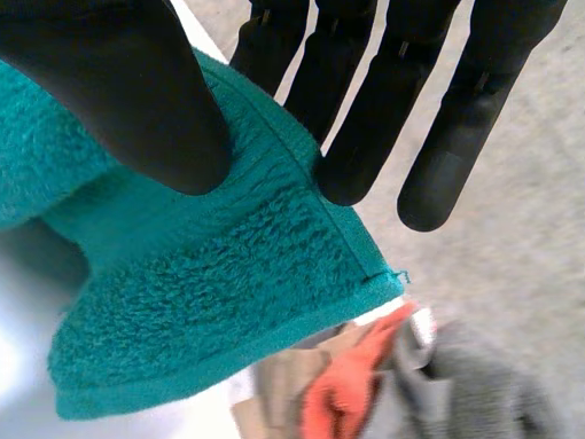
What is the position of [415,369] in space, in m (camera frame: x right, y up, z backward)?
(0.078, -0.095, -0.287)

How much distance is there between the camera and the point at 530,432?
233 millimetres

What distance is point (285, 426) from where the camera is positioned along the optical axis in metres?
0.331

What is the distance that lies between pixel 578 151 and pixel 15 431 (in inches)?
24.76

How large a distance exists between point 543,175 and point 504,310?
19.4 centimetres

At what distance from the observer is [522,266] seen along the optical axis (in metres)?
0.616

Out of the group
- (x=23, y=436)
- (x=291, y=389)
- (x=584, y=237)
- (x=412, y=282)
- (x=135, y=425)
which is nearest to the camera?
(x=23, y=436)

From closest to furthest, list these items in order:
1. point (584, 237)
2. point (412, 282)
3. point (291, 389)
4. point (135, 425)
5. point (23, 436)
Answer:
point (23, 436) → point (135, 425) → point (291, 389) → point (584, 237) → point (412, 282)

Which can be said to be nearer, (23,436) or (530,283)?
(23,436)

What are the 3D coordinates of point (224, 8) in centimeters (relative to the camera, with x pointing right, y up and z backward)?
(-11.1, 34.4, -72.9)

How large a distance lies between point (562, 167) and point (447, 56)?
0.205m

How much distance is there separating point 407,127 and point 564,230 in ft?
0.803

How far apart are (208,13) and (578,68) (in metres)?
0.549

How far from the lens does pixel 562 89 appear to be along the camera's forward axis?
553mm

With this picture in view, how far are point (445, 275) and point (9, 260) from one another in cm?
55.8

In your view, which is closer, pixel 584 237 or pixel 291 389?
pixel 291 389

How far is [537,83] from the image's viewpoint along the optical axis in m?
0.563

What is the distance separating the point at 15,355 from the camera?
25.8cm

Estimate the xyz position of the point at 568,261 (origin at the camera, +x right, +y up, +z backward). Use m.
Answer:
(0.360, -0.055, -0.591)

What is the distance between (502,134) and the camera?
0.592 metres

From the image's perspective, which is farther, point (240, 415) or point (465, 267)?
point (465, 267)

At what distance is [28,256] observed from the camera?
0.978 feet

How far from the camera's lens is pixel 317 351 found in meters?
0.344
